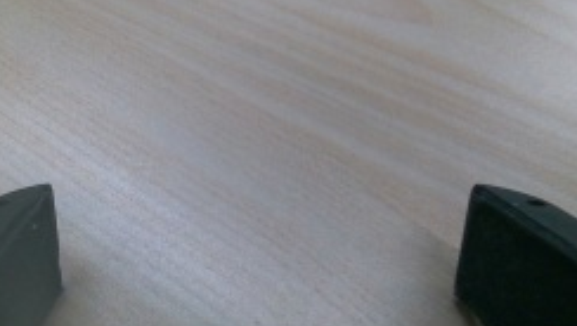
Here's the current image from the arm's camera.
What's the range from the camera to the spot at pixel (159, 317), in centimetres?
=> 9.7 cm
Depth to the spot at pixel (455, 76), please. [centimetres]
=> 13.8 cm
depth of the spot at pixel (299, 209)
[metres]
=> 0.113 m
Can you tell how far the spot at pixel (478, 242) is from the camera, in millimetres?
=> 89 mm
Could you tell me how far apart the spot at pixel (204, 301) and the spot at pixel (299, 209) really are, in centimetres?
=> 2.9 cm
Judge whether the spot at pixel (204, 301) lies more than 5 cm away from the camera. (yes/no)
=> yes
